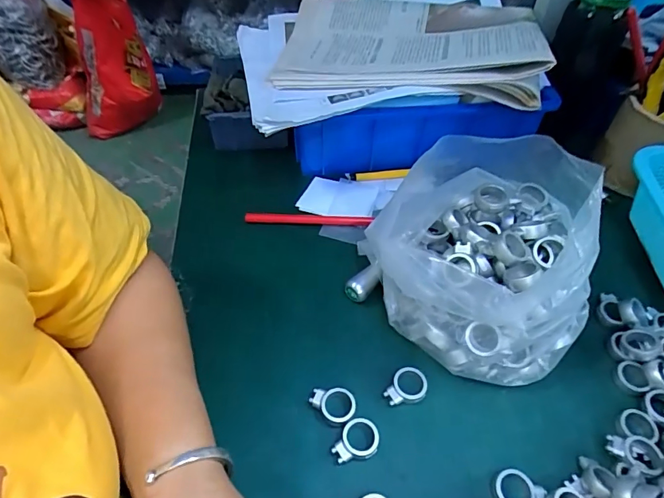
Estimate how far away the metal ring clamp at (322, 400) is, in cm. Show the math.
Opposite edges: (308, 401), (356, 401)
Real size ≈ 3.6 cm
Size in pixels = 356 − 308 = 48 px
Focal length ≈ 430 px
Depth = focal length × real size ÷ size in pixels = 430 × 3.6 ÷ 48 = 32.2 cm
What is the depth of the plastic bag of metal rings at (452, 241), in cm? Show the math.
Opposite edges: (483, 139), (485, 382)
Real size ≈ 19.6 cm
Size in pixels = √((485 − 483)² + (382 − 139)²) = 243 px
Depth = focal length × real size ÷ size in pixels = 430 × 19.6 ÷ 243 = 34.7 cm
